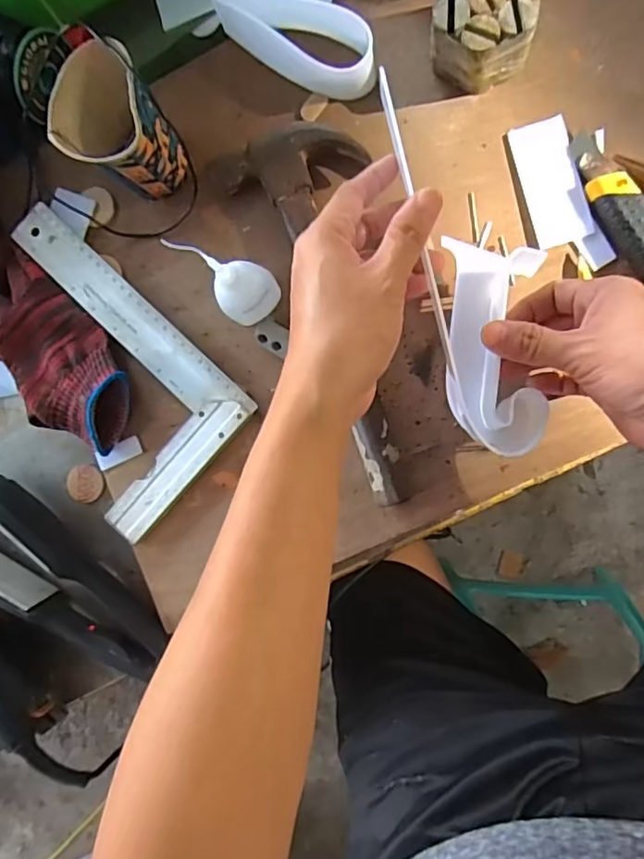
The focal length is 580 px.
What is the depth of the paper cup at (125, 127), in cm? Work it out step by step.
Edges: (65, 59), (172, 194)
Physical size: about 12.9 cm
Size in the image = sqrt((172 - 65)^2 + (194 - 59)^2) = 172 px
Distance = focal length * physical size / size in the image = 580 * 12.9 / 172 = 43.5 cm
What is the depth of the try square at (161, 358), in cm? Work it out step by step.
Edges: (11, 235), (230, 440)
Physical size: about 24.5 cm
Size in the image = sqrt((230 - 11)^2 + (440 - 235)^2) = 300 px
Distance = focal length * physical size / size in the image = 580 * 24.5 / 300 = 47.4 cm
